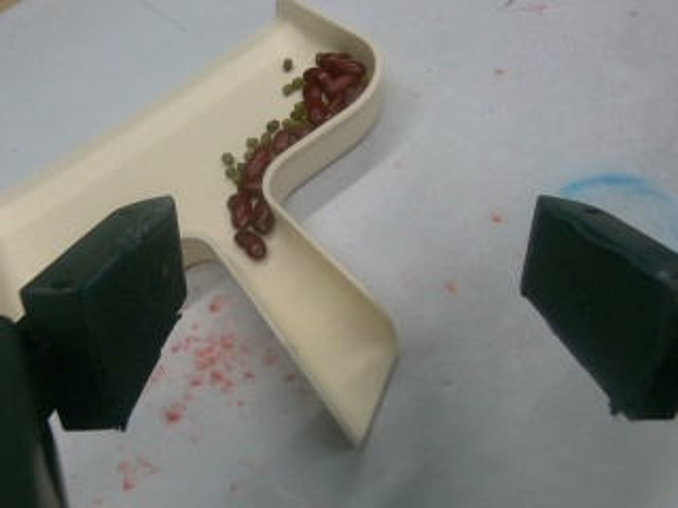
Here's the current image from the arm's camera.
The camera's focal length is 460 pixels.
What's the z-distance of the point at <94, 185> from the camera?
Estimated at 20.0 centimeters.
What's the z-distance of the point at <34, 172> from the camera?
Estimated at 20.9 centimeters.
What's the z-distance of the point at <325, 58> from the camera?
Estimated at 19.7 centimeters.
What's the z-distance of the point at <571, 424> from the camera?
Estimated at 11.7 centimeters.
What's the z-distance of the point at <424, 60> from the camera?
Estimated at 20.0 centimeters.
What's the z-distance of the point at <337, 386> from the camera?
Estimated at 13.3 centimeters.
